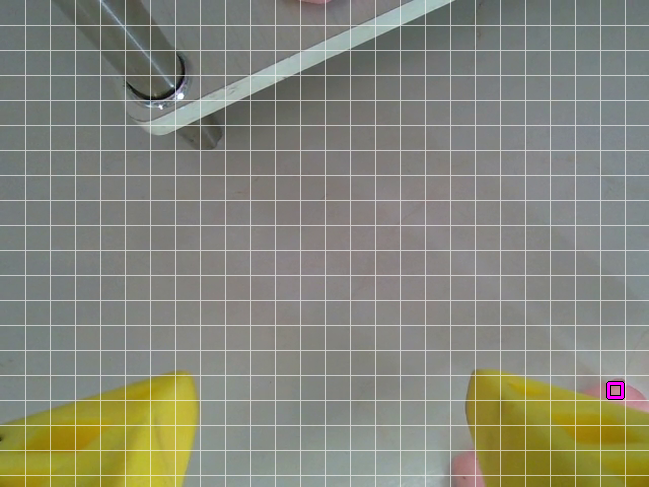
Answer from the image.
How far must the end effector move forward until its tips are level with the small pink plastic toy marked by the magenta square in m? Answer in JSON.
{"answer_m": 0.087}

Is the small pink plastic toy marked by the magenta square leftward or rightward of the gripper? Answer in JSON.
{"answer": "right"}

